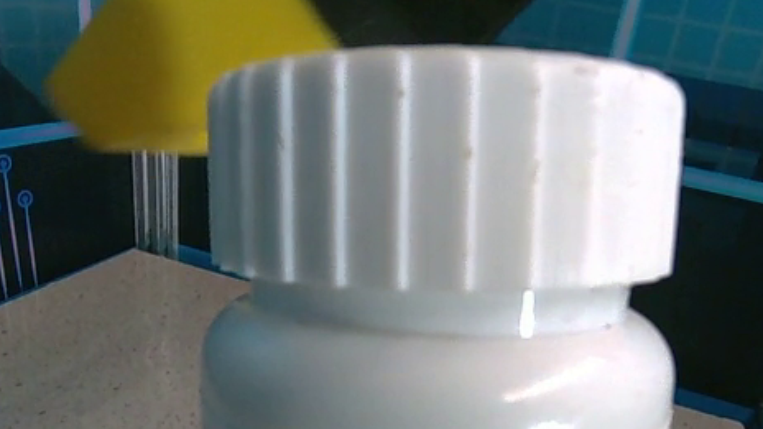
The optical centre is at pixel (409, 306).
In cm, what is the displacement from the camera's optical center to the white plastic bottle? Use the axes x forward, y left, z up. -> (5.0, -0.2, -0.6)
